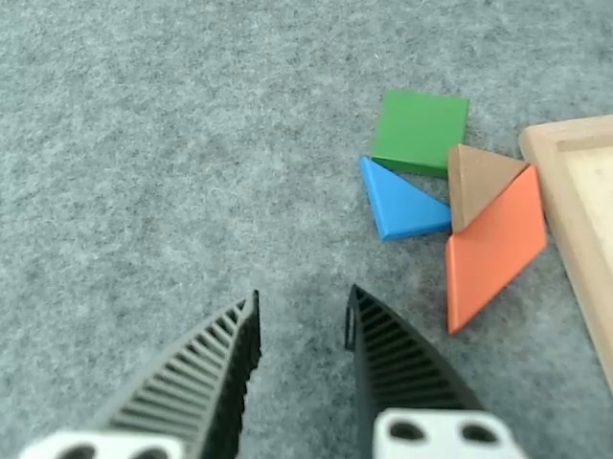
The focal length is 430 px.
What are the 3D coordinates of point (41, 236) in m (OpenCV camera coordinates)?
(-0.098, 0.004, 0.168)

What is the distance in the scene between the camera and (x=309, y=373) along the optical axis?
14.3cm

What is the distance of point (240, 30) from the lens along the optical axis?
0.199 meters

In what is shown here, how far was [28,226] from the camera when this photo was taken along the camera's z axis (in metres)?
0.170

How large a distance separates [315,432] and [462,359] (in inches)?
2.08

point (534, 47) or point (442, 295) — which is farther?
point (534, 47)

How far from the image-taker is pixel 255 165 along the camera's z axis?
6.68 inches

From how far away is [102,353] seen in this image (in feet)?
0.495

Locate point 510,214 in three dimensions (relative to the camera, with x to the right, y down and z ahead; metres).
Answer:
(0.072, -0.004, 0.148)

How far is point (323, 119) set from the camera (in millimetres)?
179

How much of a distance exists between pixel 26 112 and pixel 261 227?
0.122 meters

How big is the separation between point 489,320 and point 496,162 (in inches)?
2.16

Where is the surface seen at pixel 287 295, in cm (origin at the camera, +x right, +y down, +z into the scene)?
(-0.3, 2.5, 15.3)

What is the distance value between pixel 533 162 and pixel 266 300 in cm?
11.3

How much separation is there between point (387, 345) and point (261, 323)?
58 mm

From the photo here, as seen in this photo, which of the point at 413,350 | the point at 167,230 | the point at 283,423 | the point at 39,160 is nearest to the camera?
the point at 413,350

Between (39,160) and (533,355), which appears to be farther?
(39,160)

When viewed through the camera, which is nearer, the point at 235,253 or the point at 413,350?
the point at 413,350

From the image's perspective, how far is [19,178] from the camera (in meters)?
0.179

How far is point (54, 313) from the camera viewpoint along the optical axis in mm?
157

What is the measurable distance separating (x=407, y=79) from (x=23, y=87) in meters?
0.173

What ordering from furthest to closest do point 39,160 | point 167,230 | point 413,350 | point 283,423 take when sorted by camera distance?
point 39,160
point 167,230
point 283,423
point 413,350

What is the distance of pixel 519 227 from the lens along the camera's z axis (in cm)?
14.7
